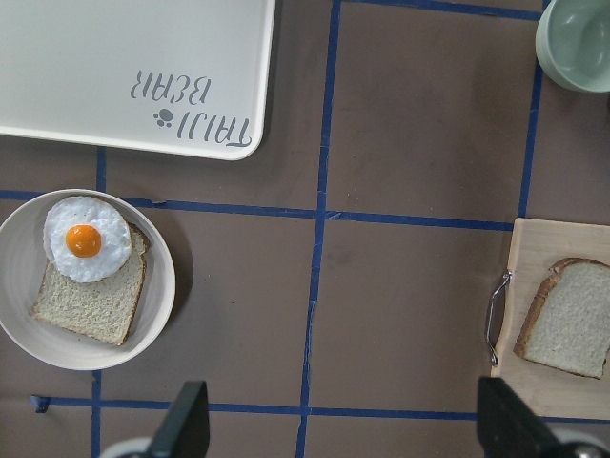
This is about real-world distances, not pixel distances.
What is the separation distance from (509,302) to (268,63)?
0.388 meters

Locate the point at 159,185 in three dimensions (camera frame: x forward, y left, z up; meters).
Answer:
(0.486, 0.167, 0.045)

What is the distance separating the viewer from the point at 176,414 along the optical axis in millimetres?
122

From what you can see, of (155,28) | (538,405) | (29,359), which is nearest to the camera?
(155,28)

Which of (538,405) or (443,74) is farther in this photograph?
(538,405)

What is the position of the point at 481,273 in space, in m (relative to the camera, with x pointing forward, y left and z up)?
(0.521, -0.202, -0.056)

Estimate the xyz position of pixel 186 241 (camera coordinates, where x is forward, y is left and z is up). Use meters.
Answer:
(0.495, 0.140, -0.018)

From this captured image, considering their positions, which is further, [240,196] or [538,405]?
[538,405]

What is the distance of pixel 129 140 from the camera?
478 mm

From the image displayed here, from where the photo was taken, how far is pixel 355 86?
48.5 cm

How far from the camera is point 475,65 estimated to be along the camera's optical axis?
490mm

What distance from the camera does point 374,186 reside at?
1.641 ft

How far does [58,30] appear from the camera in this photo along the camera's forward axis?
0.460m

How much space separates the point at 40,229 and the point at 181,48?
24.9cm

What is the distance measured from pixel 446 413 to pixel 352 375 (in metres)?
0.128

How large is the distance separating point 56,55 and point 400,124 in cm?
37.6

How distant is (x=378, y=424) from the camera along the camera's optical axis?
535 millimetres

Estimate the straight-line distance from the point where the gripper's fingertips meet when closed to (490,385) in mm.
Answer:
51

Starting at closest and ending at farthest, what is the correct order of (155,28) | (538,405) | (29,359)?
(155,28) < (29,359) < (538,405)

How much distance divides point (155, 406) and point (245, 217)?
0.248m

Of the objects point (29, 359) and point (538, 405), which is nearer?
point (29, 359)

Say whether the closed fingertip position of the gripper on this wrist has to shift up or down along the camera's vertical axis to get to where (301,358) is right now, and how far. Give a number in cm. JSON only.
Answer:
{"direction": "down", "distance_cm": 9.6}

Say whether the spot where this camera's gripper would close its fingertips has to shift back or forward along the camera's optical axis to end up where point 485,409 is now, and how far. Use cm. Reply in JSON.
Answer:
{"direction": "back", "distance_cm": 2.1}

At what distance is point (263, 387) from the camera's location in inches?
20.53

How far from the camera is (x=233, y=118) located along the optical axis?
1.577 feet

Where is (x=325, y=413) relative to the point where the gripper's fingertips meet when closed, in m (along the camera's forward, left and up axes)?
(0.370, -0.007, -0.165)

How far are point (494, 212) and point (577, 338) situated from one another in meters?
0.178
